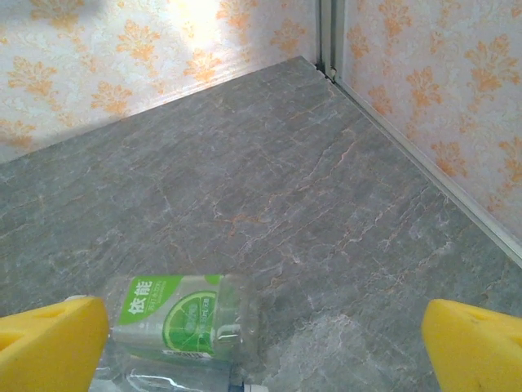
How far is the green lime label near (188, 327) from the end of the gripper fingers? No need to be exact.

0.15 m in a straight line.

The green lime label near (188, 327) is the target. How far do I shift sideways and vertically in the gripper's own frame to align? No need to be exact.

Shift 0.05 m to the left and 0.11 m down.

